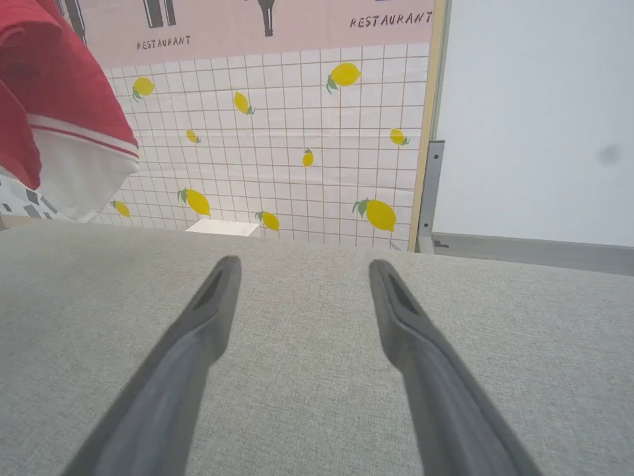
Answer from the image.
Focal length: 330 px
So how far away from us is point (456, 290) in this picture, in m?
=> Looks like 0.343 m.
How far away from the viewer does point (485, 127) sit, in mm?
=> Somewhere near 921 mm.
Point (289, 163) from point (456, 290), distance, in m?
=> ~0.660 m
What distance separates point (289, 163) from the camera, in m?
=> Point (289, 163) sits about 0.908 m away.
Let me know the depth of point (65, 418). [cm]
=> Approximately 21.0 cm.
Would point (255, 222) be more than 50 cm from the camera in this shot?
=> yes
